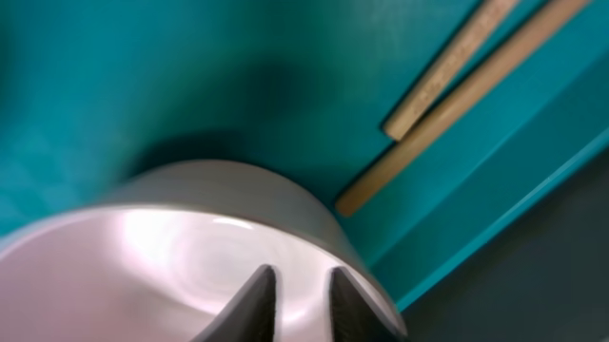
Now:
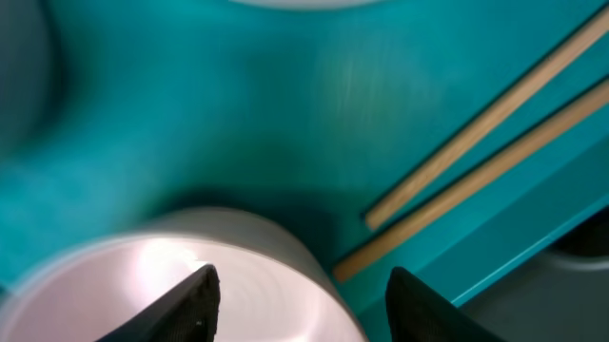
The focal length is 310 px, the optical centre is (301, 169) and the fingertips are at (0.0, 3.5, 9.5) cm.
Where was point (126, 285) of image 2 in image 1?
[114, 249]
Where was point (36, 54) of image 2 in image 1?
out of view
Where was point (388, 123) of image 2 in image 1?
out of view
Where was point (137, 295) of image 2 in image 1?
[129, 258]
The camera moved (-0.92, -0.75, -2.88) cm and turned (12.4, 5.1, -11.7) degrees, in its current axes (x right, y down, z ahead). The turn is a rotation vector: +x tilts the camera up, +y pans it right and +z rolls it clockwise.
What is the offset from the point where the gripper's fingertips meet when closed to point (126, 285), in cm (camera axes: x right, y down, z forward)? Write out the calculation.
In image 1: (114, 249)
Lens distortion: small
With the camera's turn undone = (114, 249) rotated by (-12.4, -5.1, 11.7) degrees = (37, 284)
Parallax in x = 37 - 126 = -89 px
Pixels from centre = 37 - 301 = -264 px
Depth = (focal length · move right - pixels from centre · move ahead) / parallax = (310 · (-0.92) - (-264) · (-2.88)) / (-89) = (-285.2 - 760.32) / (-89) = -1045.52 / (-89) = 11.7 cm
Right of the camera = (x - centre x) · depth / focal length = (126 - 301) · 11.7 / 310 = -6.6 cm
Down from the camera = (y - centre y) · depth / focal length = (285 - 169) · 11.7 / 310 = 4.4 cm
From the fingertips = (right, down, depth) - fingertips = (-6.6, 4.4, 11.7) - (0.0, 3.5, 9.5) = (-6.6, 0.9, 2.2) cm
Between the fingers? no
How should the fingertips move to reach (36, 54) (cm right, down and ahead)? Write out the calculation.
In image 1: out of view, so can't triangulate
Estimated depth ≈ 11.0 cm
Right of the camera = (x - centre x) · depth / focal length = (36 - 301) · 11.0 / 310 = -9.4 cm
Down from the camera = (y - centre y) · depth / focal length = (54 - 169) · 11.0 / 310 = -4.1 cm
From the fingertips = (right, down, depth) - fingertips = (-9.4, -4.1, 11.0) - (0.0, 3.5, 9.5) = (-9.4, -7.6, 1.5) cm
Between the fingers? no
